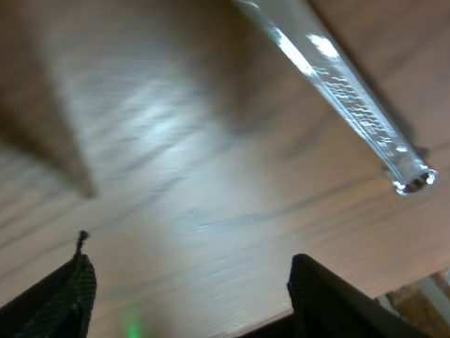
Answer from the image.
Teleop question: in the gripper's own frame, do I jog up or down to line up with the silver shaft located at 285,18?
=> up
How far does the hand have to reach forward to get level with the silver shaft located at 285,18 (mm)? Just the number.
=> 16
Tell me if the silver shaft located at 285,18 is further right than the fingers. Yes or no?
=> yes
